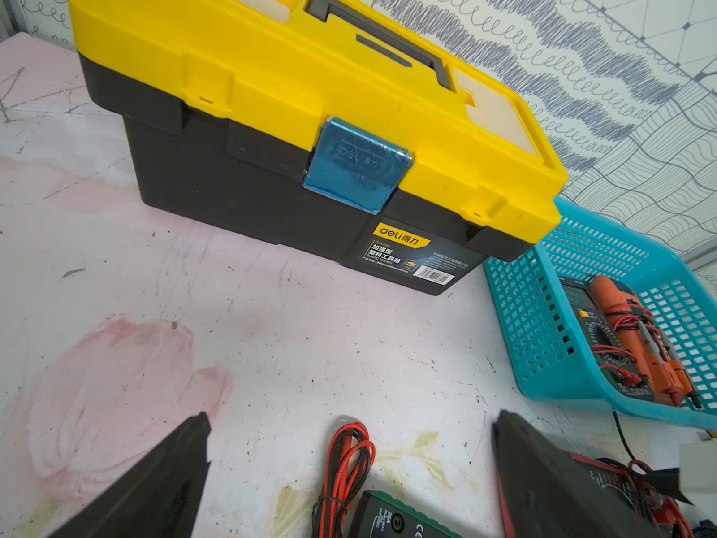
please estimate depth for the spot at column 621, row 184 -> 52.1 centimetres, roughly.
Tell me how far into the scene the spot at column 271, row 318 sits, measured from the camera. -> Its depth is about 27.3 centimetres.
When you look at this photo, can you tell me which of the two, the spot at column 50, row 441 or the spot at column 97, row 159, is positioned farther away from the camera that took it? -> The spot at column 97, row 159 is the more distant one.
Estimate the camera's range to the spot at column 181, row 410. -> 21.2 centimetres from the camera.
I need to know: is the spot at column 462, row 120 over 12 centimetres from the camera? -> yes
How far does the camera sit from the spot at column 265, row 321? -> 26.9 centimetres.
